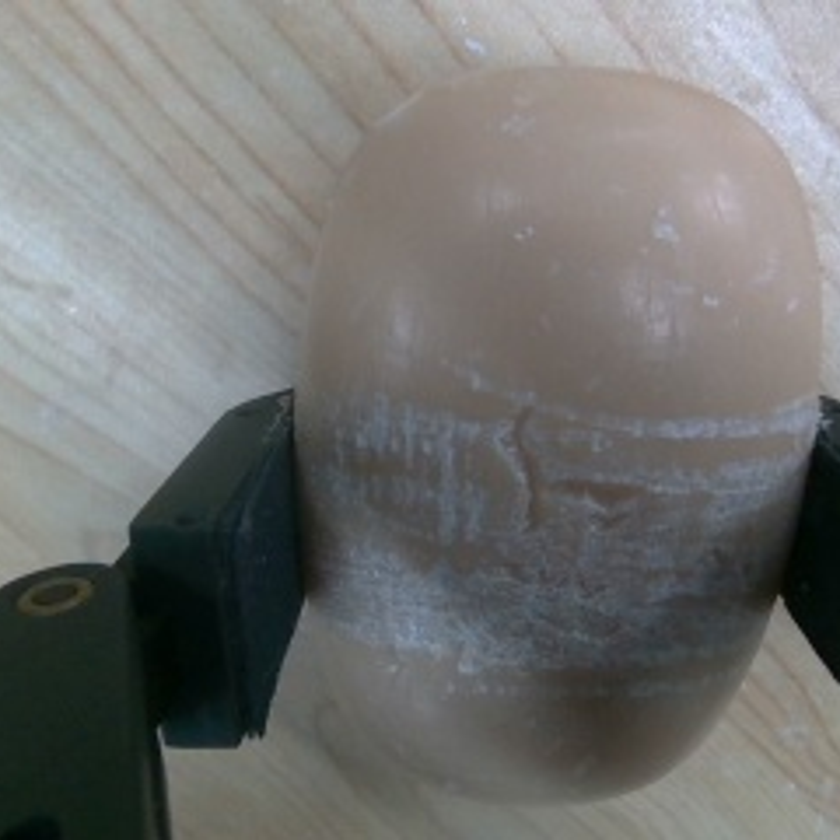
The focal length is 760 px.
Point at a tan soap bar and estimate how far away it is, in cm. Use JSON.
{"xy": [558, 435], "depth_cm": 6.0}
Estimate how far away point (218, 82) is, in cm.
8.9
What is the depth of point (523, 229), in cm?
5.8
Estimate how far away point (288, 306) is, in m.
0.10
